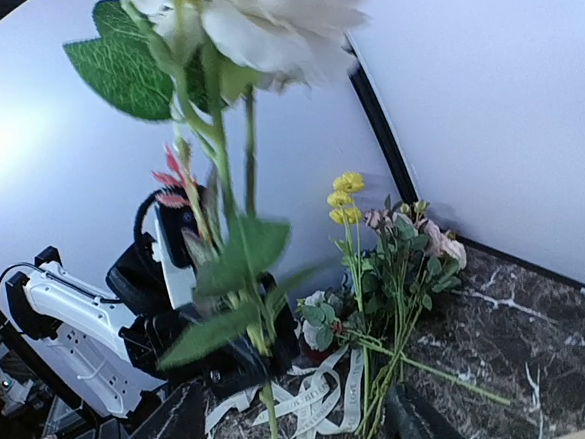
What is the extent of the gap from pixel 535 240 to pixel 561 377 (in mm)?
267

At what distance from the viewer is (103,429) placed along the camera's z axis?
66.4 centimetres

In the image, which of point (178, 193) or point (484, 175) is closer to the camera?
point (178, 193)

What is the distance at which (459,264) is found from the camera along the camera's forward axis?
1.985 ft

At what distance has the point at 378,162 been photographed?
833 mm

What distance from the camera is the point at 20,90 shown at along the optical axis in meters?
0.491

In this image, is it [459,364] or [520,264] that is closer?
[459,364]

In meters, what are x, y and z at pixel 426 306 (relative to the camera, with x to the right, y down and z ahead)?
(0.228, 0.147, 0.540)

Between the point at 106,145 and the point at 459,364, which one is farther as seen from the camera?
the point at 106,145

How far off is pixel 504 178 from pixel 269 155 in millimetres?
476

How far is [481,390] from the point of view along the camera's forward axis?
0.392m

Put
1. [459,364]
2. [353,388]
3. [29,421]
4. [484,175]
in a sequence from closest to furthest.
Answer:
[459,364] → [353,388] → [484,175] → [29,421]

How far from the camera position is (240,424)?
1.796 ft

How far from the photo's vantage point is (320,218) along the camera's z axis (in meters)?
0.800

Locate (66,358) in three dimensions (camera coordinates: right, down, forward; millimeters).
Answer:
(-350, 213, 420)

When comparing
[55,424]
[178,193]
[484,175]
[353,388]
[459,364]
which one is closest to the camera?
[178,193]

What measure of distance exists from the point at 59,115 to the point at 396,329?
73.0cm

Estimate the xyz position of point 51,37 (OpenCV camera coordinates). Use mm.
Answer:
(-470, -358, 490)

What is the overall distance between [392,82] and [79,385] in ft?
3.338

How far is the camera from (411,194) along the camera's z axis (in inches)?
33.12

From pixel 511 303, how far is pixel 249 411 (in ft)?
1.666

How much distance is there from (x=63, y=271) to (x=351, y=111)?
2.232 feet

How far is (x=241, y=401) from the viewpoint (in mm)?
589
